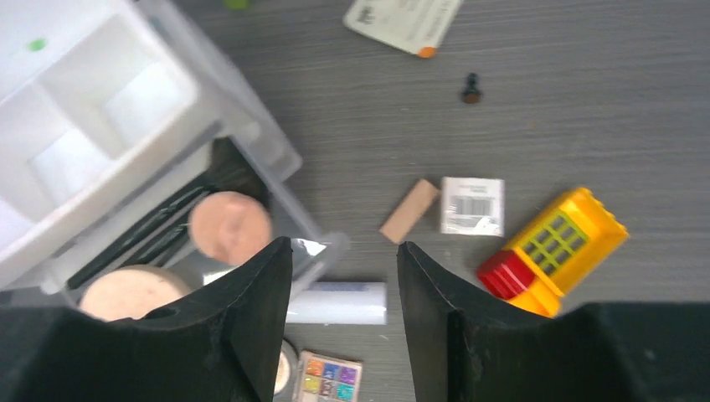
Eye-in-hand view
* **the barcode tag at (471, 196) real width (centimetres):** 6
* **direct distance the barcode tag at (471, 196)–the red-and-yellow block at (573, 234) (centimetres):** 13
